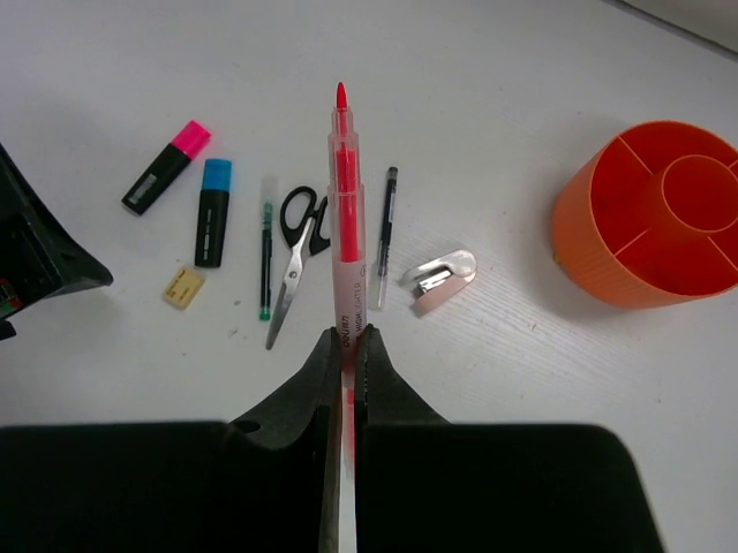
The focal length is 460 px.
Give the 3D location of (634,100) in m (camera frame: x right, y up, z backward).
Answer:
(0.284, 0.193, -0.486)

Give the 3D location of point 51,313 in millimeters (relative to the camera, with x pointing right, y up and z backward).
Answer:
(-291, -31, -410)

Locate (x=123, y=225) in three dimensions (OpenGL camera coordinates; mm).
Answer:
(-235, 52, -430)

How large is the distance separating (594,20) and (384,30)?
238 millimetres

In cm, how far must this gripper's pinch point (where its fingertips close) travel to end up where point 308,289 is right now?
28.1

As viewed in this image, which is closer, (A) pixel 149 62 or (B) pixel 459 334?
(B) pixel 459 334

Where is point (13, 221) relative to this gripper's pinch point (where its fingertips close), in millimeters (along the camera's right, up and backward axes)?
(-203, 53, -113)

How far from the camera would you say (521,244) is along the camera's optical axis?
1.455ft

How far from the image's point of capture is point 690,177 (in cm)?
35.0

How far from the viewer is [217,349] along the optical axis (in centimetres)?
40.9

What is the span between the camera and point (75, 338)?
40.6 cm

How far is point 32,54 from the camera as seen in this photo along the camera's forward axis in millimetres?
464

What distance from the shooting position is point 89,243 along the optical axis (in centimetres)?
42.4

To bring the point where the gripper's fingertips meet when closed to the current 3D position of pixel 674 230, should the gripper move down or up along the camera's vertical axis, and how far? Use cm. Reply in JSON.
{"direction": "up", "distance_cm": 5.6}

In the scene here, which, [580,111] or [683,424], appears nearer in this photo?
[683,424]

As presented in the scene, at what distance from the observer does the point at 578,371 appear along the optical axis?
1.375 feet

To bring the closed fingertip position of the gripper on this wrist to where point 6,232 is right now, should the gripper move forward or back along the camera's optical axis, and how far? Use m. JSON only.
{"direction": "forward", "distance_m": 0.113}

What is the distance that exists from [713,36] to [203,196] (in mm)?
587

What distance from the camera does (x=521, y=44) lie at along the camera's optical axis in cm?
49.4

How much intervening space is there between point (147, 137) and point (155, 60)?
0.291ft

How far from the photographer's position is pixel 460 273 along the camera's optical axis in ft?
1.337

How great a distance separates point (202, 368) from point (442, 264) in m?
0.233

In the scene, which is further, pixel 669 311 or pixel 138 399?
pixel 669 311

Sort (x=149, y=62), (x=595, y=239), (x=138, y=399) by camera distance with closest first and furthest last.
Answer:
(x=595, y=239), (x=138, y=399), (x=149, y=62)

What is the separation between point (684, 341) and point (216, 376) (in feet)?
1.438

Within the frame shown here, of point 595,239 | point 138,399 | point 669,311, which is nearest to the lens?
point 595,239

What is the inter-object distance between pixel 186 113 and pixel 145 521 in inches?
19.56
